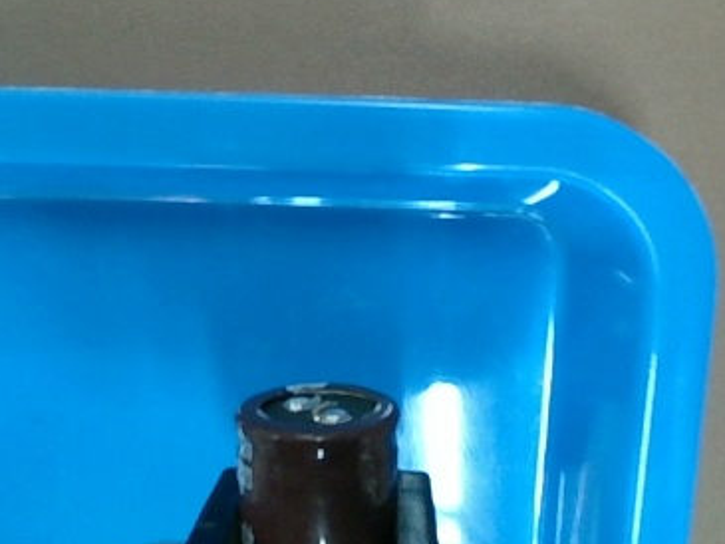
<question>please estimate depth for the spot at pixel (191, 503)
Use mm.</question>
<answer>192</answer>
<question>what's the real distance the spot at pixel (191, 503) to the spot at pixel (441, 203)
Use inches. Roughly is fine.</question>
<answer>4</answer>
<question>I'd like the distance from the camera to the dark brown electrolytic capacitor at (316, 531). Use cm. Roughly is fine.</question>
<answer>13</answer>
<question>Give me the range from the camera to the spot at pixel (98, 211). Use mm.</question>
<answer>178</answer>
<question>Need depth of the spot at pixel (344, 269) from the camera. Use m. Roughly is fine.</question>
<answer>0.18</answer>
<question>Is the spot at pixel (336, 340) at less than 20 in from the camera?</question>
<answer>yes</answer>
